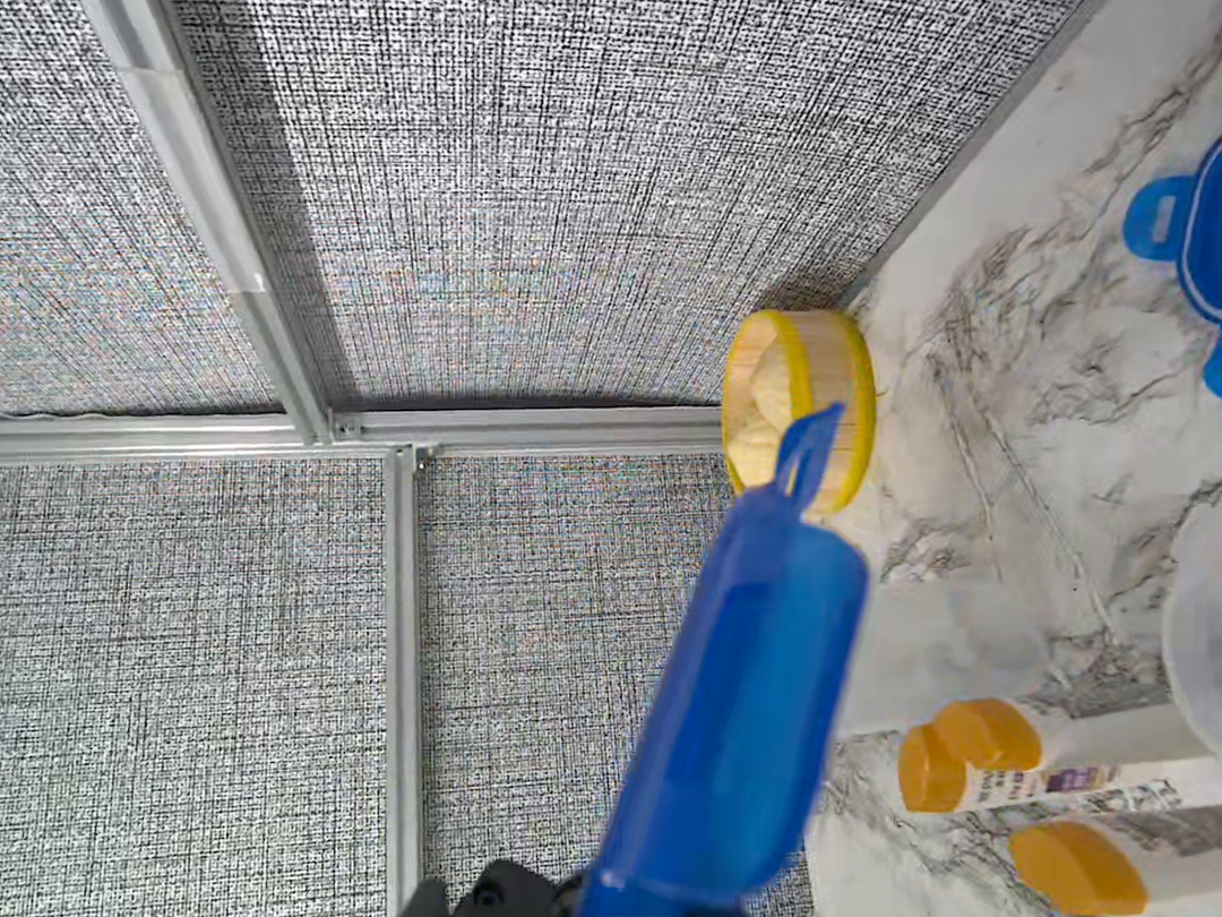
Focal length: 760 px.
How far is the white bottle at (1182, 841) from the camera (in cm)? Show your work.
Physical size ≈ 3.2 cm
Edges: (1179, 810), (1188, 898)
Apparent size = √((1188 - 1179)² + (898 - 810)²) = 88 px
Depth = focal length × physical size / apparent size = 760 × 3.2 / 88 = 27.6 cm
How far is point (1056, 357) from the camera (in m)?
0.411
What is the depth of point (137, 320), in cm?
65.0
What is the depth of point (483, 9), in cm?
40.7
